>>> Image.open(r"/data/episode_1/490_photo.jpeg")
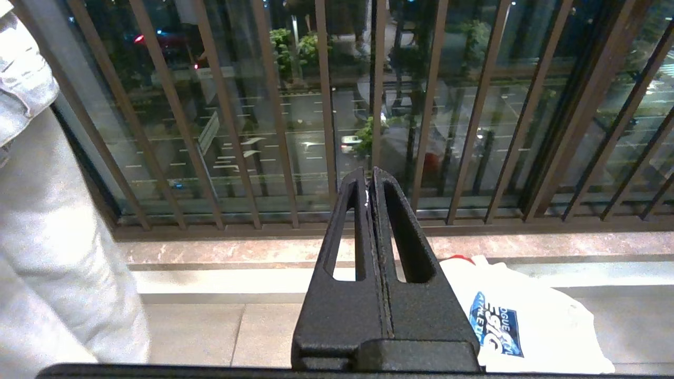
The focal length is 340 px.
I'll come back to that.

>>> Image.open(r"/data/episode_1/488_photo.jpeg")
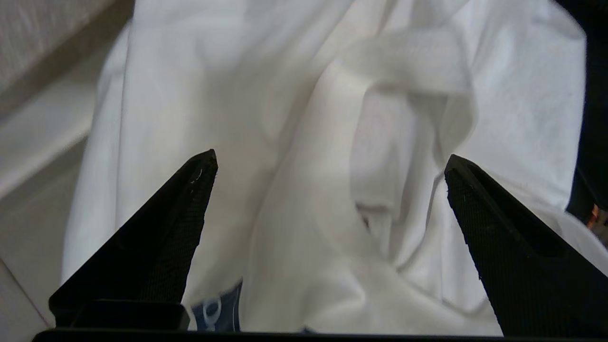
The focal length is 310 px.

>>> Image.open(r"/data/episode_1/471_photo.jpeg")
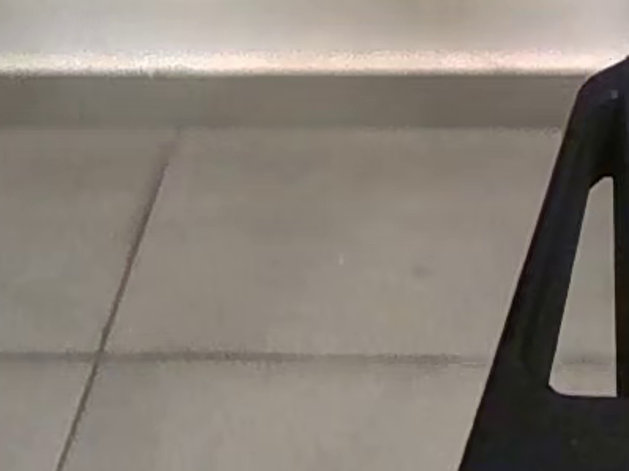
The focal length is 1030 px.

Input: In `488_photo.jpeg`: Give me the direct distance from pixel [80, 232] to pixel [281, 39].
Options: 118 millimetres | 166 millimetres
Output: 166 millimetres
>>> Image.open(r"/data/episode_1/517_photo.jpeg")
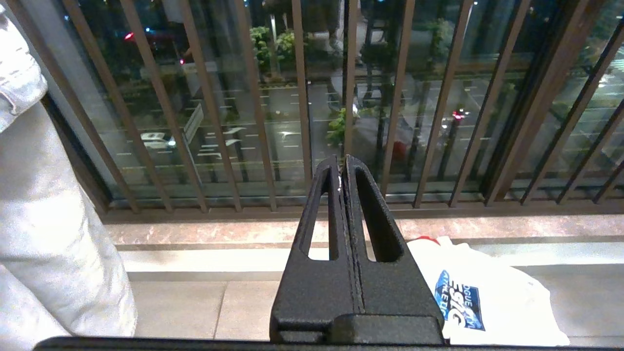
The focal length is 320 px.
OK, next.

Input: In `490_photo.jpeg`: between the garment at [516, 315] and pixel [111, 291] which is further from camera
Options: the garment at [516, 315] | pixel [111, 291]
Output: the garment at [516, 315]
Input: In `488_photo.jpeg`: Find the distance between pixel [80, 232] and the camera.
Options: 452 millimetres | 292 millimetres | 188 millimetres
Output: 188 millimetres
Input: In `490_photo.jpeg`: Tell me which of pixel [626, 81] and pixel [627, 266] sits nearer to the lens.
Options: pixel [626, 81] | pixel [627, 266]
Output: pixel [626, 81]
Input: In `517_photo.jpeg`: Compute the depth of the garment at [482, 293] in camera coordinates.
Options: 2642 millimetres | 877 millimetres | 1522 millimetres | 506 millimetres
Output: 877 millimetres
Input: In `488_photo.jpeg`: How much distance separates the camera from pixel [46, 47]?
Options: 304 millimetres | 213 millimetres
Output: 304 millimetres
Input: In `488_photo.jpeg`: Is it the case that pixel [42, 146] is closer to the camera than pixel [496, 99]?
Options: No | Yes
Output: No
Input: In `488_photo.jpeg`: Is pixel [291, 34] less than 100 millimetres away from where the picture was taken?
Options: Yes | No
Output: No
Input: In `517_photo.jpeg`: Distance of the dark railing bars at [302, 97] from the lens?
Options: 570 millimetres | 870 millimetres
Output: 870 millimetres
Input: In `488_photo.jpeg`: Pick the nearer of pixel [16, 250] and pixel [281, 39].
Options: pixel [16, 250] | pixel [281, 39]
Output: pixel [281, 39]
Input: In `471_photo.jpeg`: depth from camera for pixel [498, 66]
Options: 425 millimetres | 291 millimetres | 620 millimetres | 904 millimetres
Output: 904 millimetres
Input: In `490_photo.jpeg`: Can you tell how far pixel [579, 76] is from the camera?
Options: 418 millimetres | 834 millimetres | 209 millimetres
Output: 834 millimetres
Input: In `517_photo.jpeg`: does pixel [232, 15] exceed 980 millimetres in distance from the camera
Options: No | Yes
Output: No
